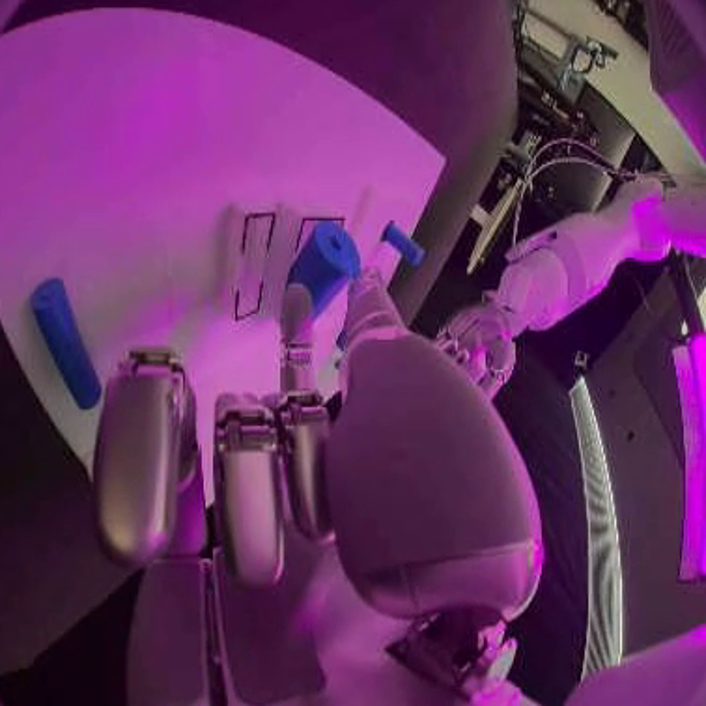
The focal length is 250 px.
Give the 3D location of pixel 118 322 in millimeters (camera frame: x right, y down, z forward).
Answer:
(-111, -14, 86)

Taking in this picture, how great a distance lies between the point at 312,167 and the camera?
0.447 ft

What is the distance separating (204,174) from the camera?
89 mm

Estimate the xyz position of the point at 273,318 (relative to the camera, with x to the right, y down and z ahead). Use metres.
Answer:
(-0.063, -0.022, 0.192)

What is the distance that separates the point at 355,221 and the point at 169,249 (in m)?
0.148

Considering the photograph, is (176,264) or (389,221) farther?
(389,221)

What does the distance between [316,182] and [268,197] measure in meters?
0.037

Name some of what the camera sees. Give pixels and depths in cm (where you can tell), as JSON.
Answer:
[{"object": "upright blue cylinder", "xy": [324, 266], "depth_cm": 13.5}, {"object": "blue peg", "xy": [64, 342]}]

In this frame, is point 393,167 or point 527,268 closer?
point 393,167

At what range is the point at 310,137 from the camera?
0.122m

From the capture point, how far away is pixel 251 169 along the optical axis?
0.349 feet

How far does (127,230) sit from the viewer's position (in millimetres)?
72

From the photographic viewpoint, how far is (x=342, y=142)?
0.465 feet

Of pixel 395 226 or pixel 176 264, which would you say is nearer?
pixel 176 264

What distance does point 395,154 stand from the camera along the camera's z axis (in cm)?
19.0

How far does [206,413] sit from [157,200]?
0.142 metres

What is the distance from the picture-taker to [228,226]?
0.378 ft

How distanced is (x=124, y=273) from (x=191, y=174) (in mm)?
46
